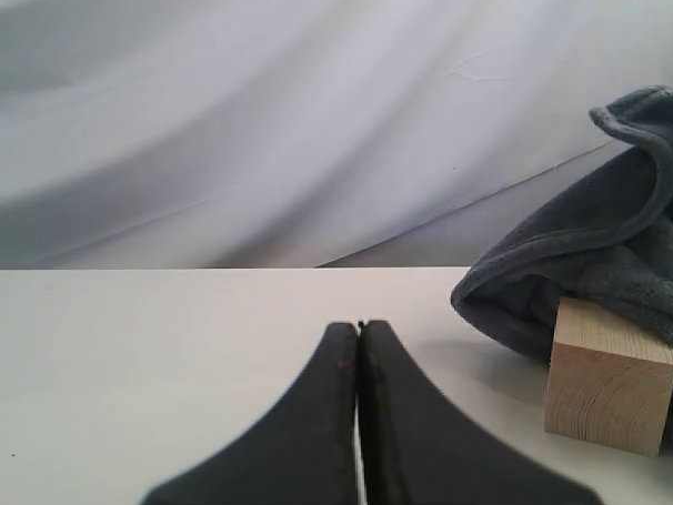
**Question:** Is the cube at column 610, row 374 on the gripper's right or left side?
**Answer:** Right

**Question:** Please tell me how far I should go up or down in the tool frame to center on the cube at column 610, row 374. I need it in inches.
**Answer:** 3.4 inches down

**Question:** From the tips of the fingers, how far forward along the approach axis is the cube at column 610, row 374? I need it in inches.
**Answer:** 5.2 inches

